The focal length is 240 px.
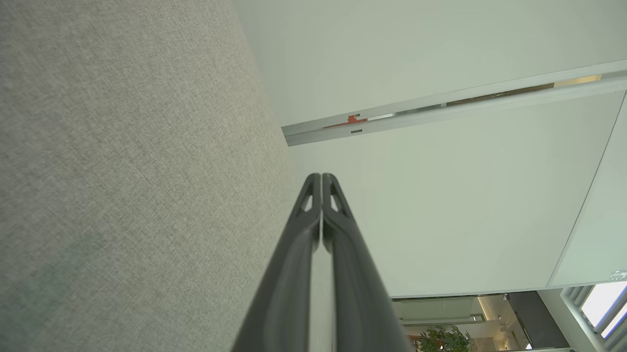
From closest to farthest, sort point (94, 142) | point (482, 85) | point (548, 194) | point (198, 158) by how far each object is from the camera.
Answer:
1. point (94, 142)
2. point (198, 158)
3. point (482, 85)
4. point (548, 194)

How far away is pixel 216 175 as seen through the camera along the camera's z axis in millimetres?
229

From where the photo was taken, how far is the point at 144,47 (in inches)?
6.87

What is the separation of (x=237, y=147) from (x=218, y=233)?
0.329 feet

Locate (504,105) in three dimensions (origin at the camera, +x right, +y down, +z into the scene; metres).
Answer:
(0.533, -0.170, 0.653)

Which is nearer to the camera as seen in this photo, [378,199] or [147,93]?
[147,93]

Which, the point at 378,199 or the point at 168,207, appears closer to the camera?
the point at 168,207

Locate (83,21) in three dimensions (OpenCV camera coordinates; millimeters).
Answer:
(-138, -87, 134)

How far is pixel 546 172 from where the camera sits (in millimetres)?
746

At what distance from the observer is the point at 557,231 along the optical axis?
841mm

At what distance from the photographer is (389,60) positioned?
63.2cm

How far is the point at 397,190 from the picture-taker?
856 mm

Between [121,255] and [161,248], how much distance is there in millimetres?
27

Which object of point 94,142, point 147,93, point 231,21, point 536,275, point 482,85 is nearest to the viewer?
point 94,142

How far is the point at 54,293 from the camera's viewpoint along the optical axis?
10.7 centimetres

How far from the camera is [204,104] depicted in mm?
229

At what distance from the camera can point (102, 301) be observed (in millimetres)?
127

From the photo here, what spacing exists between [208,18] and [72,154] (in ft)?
0.703

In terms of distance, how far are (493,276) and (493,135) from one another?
69.3 centimetres

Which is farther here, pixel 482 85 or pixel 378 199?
pixel 378 199

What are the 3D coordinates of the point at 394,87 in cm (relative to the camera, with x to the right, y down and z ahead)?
(22.6, -22.2, 66.9)

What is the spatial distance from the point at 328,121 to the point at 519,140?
0.578 m

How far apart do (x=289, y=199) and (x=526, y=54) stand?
0.701 metres
